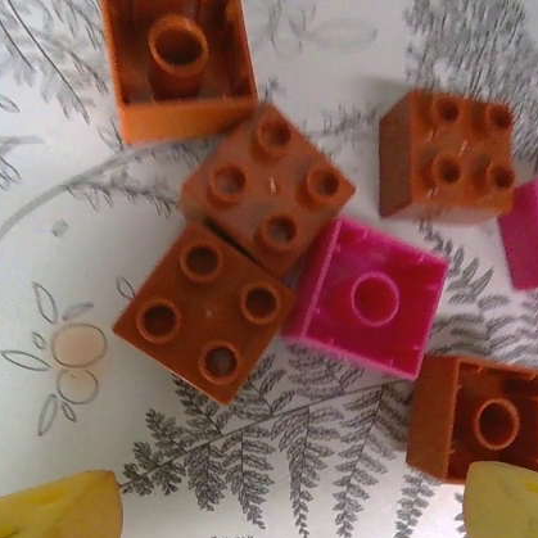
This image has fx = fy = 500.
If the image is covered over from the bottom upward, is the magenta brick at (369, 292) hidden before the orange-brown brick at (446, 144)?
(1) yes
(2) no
(1)

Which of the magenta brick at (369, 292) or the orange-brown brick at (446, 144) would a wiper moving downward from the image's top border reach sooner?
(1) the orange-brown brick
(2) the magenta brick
(1)

